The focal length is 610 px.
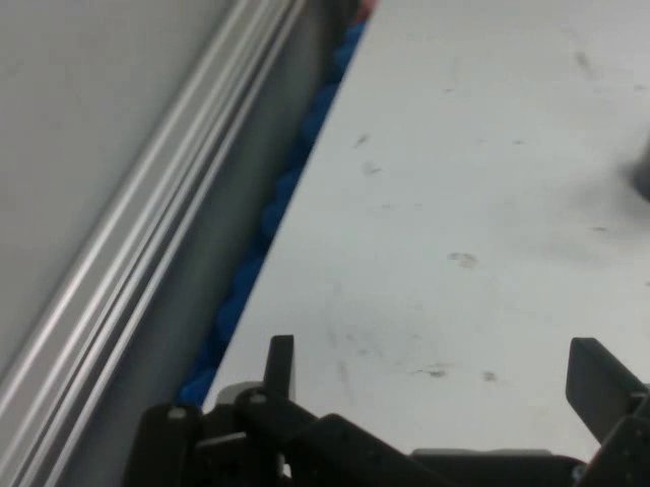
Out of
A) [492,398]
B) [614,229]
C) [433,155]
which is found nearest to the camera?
[492,398]

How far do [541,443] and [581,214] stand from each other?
7.25 inches

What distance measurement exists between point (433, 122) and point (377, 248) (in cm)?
14.3

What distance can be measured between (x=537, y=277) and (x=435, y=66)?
248 millimetres

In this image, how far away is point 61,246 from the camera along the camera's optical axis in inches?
20.75

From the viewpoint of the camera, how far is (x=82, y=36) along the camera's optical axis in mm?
501

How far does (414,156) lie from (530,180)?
9.8cm

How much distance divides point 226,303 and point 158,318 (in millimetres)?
127

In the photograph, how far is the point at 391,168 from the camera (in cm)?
53.1

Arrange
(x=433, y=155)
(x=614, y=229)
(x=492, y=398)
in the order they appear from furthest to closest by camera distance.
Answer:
(x=433, y=155) > (x=614, y=229) > (x=492, y=398)

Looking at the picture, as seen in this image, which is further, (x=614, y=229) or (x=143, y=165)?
(x=143, y=165)

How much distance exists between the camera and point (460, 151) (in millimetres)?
531

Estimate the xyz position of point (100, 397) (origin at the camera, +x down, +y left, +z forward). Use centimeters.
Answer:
(13.1, 19.1, 52.6)

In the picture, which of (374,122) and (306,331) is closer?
(306,331)

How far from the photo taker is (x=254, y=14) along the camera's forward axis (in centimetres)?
67.5

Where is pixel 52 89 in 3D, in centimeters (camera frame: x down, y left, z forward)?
(-12.1, 21.3, 48.4)

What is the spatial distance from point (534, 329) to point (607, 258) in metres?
0.082

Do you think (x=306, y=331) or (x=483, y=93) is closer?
(x=306, y=331)

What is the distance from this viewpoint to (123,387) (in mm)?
603

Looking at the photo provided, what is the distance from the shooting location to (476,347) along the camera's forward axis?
42.9cm

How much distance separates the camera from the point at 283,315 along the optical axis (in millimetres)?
465

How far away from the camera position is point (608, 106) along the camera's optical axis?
53.7 cm

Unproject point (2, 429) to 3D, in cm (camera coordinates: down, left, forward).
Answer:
(14.1, 24.4, 47.0)
